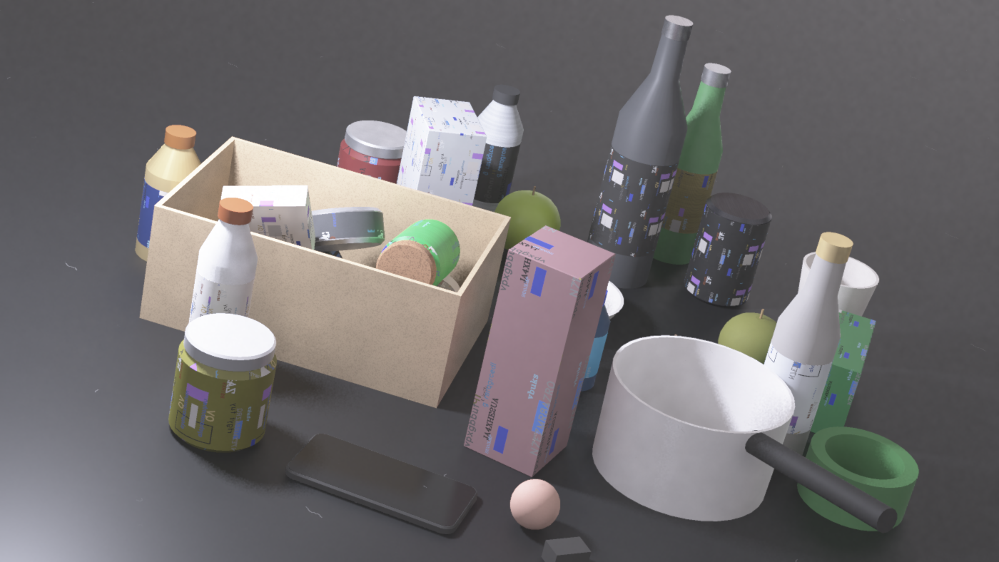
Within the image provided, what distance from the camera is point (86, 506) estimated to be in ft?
4.92

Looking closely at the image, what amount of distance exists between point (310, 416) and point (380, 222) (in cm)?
23.0

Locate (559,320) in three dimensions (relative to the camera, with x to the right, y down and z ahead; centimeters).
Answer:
(5.1, 3.4, 161.0)

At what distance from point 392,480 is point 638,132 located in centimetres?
55.4

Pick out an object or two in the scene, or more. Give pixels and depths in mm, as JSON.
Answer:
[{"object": "phone", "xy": [382, 483], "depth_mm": 1602}]

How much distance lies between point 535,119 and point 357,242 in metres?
0.71

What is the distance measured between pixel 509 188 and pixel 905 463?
63.1cm

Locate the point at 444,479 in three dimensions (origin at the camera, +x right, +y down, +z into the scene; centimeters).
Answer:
(-4.8, 17.3, 162.8)

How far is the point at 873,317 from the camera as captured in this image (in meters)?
2.13

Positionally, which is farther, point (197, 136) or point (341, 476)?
point (197, 136)

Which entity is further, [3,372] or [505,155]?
[505,155]

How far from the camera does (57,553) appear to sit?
4.720 feet

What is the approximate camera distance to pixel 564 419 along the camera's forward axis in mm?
1696

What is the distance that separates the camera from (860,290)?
1.95m

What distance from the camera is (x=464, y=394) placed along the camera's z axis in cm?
178.4

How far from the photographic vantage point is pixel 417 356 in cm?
173.3

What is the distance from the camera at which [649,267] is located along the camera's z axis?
207.5cm

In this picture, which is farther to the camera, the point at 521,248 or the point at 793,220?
the point at 793,220
